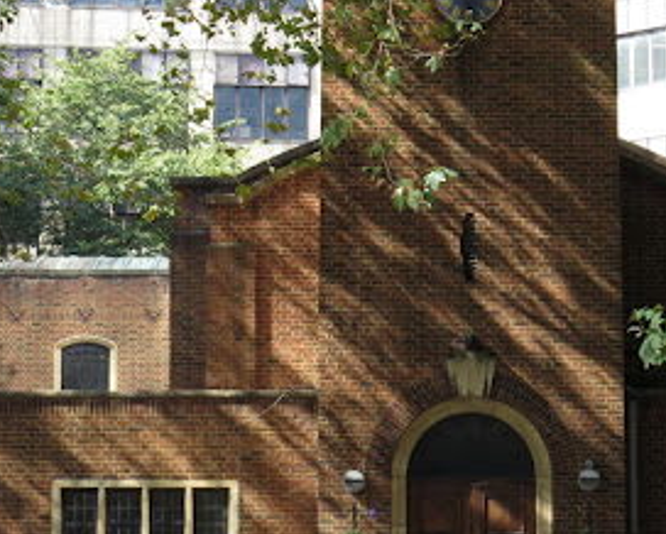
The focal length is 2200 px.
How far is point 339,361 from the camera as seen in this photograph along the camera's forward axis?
1074 inches

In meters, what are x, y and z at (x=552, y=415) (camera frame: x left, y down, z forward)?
(-2.70, 1.83, 27.12)

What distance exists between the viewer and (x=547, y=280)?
27.1 m

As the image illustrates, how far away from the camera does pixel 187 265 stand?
36727 millimetres

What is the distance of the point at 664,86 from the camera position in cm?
6143

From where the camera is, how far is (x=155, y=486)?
94.3 ft

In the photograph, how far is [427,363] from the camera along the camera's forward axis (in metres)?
27.2

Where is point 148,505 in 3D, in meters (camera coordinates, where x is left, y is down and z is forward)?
(2.37, 3.07, 28.73)

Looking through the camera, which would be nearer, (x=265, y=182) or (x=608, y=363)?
(x=608, y=363)

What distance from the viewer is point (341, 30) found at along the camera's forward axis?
68.6ft

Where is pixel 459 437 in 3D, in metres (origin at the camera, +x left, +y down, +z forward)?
(-1.57, 2.11, 27.36)

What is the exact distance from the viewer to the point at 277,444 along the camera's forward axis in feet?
94.2

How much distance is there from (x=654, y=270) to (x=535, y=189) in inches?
163

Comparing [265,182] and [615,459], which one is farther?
[265,182]

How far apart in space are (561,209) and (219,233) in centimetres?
759

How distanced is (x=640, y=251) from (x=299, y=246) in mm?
5107

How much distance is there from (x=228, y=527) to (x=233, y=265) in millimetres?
5426

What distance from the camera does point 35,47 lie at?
7495cm

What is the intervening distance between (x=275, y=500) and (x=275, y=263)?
4.81 meters

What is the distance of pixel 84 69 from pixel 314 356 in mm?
33902
